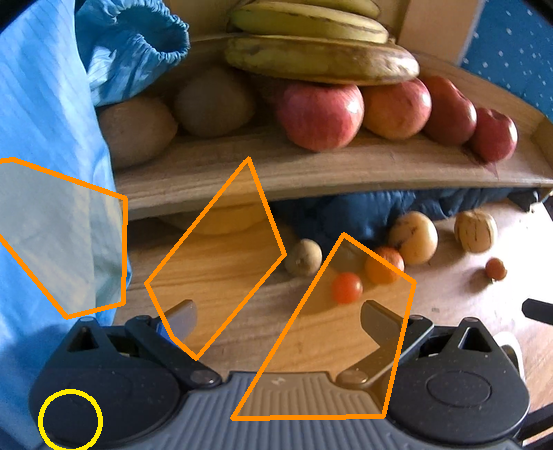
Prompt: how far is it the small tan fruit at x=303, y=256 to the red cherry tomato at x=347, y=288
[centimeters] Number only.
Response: 4.0

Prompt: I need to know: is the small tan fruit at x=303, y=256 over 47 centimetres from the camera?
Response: Nope.

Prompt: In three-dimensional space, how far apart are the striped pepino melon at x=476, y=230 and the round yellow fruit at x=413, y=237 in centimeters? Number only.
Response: 8.3

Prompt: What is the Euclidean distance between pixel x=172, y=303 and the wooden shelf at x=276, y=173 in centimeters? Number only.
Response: 12.6

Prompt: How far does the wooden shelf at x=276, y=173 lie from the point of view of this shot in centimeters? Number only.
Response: 16.9

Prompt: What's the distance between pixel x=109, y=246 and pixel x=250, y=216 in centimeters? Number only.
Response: 11.3

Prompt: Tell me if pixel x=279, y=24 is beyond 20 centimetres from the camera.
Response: Nope.

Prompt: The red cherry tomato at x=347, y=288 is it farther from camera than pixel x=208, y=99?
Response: Yep.

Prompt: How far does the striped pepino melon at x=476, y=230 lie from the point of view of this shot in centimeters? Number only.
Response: 19.8

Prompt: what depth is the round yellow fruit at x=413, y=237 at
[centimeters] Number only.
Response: 19.3

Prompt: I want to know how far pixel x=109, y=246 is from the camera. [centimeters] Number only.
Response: 14.4

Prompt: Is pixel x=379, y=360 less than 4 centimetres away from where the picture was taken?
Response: Nope.

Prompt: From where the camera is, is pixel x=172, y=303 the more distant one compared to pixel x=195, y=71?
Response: Yep.

